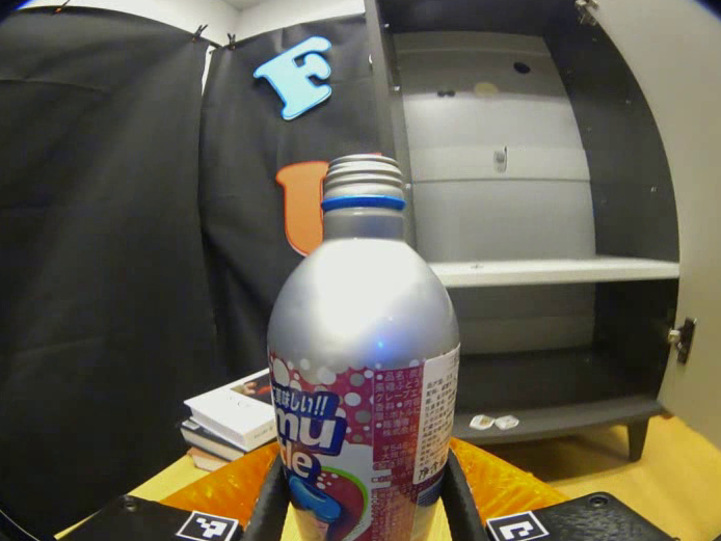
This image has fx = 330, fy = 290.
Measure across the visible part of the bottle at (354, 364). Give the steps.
Actual size ≈ 5.3 cm
Edges: (270, 364), (457, 364)
Size in the image = 457 - 270 = 187 px
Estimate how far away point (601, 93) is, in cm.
36.2
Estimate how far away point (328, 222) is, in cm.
10.1
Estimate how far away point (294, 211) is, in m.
0.795
